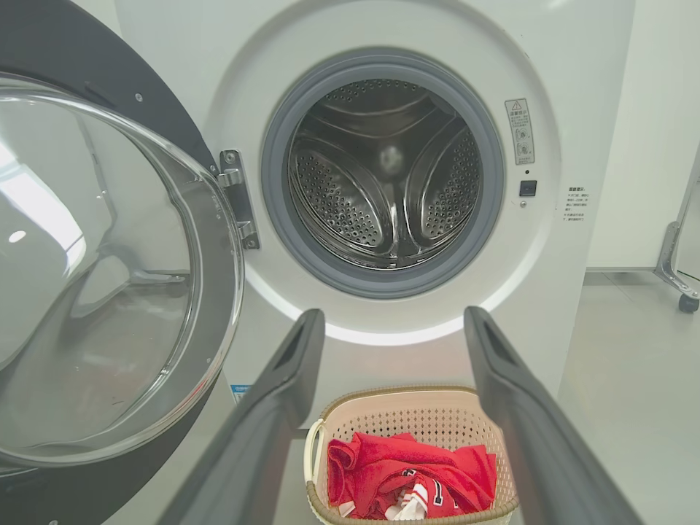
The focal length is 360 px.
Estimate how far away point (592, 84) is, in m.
0.37
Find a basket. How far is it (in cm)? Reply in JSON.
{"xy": [434, 413], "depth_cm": 57.6}
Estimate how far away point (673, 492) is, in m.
0.63
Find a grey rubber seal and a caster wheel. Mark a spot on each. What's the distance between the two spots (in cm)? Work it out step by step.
Grey rubber seal: pixel (367, 64), depth ≈ 41.4 cm
Caster wheel: pixel (687, 303), depth ≈ 99.1 cm
Gap across the image ≈ 93.6 cm
Depth gap = 99.1 - 41.4 = 57.7 cm
Distance = sqrt(gap across the image^2 + depth gap^2) = sqrt(93.6^2 + 57.7^2) = 110.0 cm
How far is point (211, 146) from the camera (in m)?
0.45
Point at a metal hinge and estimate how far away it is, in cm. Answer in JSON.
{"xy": [230, 177], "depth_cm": 45.5}
